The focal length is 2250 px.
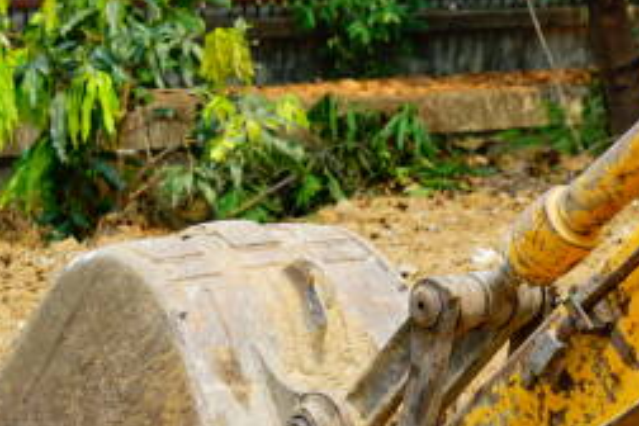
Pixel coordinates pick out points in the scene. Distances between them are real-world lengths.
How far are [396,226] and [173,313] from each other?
539 cm

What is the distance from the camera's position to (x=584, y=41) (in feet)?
48.1

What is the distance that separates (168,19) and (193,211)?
926 mm

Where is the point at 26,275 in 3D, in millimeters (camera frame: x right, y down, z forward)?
(-1176, 252, 9154)

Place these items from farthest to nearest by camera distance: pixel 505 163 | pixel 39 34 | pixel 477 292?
pixel 505 163, pixel 39 34, pixel 477 292

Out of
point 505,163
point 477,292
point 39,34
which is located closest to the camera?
point 477,292

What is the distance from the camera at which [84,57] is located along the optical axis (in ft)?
32.9

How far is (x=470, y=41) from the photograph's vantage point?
45.9ft

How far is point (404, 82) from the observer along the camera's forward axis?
514 inches

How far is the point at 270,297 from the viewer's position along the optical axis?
533cm

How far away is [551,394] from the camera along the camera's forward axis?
465cm

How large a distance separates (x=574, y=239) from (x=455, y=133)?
25.9 feet

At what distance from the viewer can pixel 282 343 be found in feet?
17.3

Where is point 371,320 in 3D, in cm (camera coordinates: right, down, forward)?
(13, 26, 544)

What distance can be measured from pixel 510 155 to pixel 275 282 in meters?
7.14

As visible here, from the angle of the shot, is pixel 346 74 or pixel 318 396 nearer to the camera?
pixel 318 396

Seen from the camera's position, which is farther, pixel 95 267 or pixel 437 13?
pixel 437 13

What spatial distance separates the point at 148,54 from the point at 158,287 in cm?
512

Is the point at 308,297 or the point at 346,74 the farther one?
the point at 346,74

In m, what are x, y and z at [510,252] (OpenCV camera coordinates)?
(0.40, 0.08, 4.71)

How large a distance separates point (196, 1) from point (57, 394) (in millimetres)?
6176

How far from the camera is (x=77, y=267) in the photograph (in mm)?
5355

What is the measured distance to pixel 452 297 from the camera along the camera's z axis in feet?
15.7
